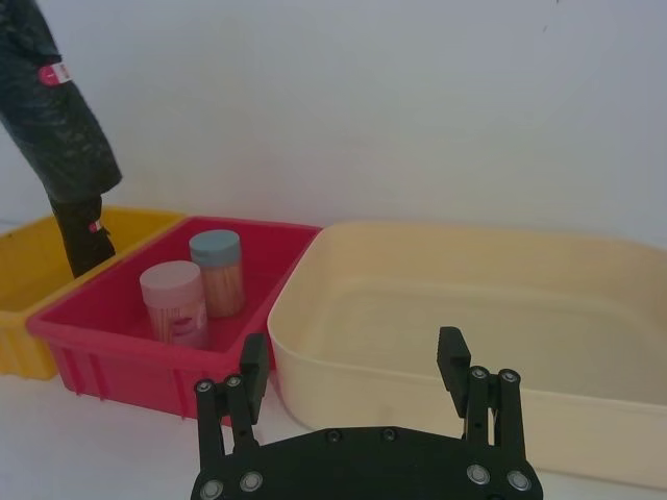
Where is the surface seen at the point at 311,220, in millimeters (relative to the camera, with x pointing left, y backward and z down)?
(32, -543, -39)

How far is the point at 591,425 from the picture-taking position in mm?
236

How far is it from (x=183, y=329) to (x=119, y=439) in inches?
3.59

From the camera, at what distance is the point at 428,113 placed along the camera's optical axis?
0.459 meters

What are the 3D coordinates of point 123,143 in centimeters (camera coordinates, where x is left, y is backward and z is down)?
(28.9, -55.4, -14.6)

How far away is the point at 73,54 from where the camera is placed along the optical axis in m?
0.512

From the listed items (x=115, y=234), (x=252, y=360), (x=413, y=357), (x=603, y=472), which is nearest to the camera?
(x=252, y=360)

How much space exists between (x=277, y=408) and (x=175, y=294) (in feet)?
0.405

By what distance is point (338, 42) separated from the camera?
0.445m

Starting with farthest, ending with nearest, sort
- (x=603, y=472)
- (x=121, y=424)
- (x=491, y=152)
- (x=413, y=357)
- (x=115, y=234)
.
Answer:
(x=115, y=234)
(x=491, y=152)
(x=413, y=357)
(x=121, y=424)
(x=603, y=472)

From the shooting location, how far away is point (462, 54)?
1.395 feet

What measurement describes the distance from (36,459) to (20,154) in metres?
0.491

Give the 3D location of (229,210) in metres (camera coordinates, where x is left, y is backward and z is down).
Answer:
(0.145, -0.562, -0.054)

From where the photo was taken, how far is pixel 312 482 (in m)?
0.101

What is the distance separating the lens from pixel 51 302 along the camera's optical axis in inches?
12.89

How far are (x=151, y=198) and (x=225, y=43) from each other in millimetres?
241

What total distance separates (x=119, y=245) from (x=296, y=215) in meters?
0.238

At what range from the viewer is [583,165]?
44.7cm

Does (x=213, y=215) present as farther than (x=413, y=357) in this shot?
Yes

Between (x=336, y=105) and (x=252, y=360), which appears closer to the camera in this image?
(x=252, y=360)

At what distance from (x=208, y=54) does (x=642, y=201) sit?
52.2cm

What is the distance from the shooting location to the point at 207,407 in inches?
5.45
